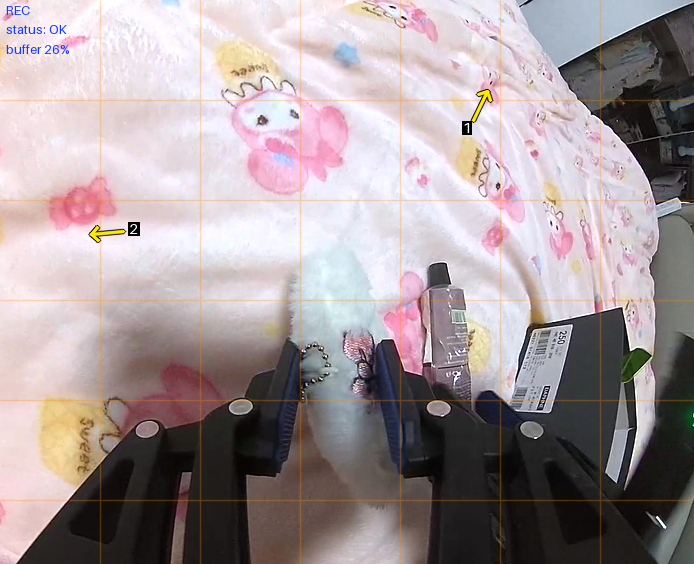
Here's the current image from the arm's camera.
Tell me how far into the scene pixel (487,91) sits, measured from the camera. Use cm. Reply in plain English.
Approximately 30.0 cm.
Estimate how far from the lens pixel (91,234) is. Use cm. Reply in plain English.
It's 9.5 cm away.
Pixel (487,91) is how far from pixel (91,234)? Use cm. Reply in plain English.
Close to 40.2 cm.
